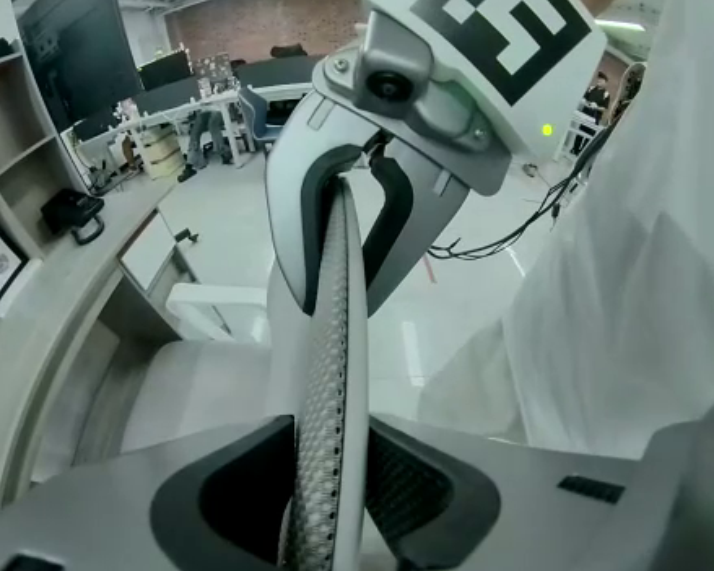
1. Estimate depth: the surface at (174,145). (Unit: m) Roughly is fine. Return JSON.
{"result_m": 2.4}
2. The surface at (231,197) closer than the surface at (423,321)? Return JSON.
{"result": false}
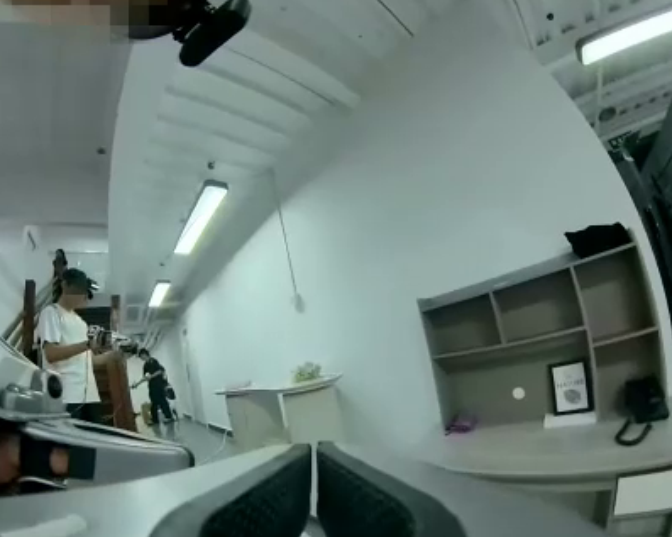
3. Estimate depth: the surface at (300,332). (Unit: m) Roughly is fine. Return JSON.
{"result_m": 1.9}
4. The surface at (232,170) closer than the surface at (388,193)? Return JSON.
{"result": false}
